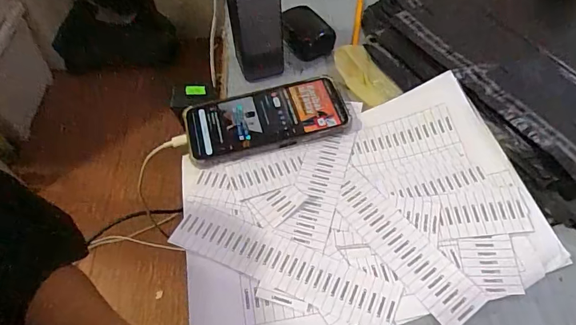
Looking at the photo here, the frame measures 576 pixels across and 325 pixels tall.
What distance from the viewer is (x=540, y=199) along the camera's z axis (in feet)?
1.224

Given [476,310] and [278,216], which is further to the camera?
[278,216]

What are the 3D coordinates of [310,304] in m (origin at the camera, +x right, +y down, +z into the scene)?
(0.018, 0.116, 0.336)

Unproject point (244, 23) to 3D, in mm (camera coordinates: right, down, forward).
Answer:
(-47, -151, 448)

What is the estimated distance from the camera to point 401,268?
0.352 m

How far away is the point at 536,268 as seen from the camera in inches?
13.68

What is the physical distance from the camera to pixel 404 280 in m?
0.347

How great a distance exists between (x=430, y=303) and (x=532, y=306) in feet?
0.266

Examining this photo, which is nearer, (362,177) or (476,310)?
(476,310)

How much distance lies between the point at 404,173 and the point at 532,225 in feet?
0.390

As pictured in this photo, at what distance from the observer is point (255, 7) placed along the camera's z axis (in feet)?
1.375

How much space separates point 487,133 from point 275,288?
0.254 meters

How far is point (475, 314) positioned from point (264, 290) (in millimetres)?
171

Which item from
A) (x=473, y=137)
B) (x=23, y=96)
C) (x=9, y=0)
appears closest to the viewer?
(x=473, y=137)

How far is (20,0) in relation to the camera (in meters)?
1.439

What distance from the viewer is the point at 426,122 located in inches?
16.90

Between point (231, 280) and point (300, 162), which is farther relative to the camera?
point (300, 162)

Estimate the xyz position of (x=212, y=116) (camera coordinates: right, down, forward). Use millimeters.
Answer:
(-82, -50, 447)

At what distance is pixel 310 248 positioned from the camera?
1.196 feet

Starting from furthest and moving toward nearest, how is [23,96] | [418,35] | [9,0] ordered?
[23,96] > [9,0] > [418,35]

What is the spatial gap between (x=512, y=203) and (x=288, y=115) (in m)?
0.234

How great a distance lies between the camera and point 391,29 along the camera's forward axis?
0.503m

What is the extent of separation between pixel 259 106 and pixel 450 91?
20.0cm
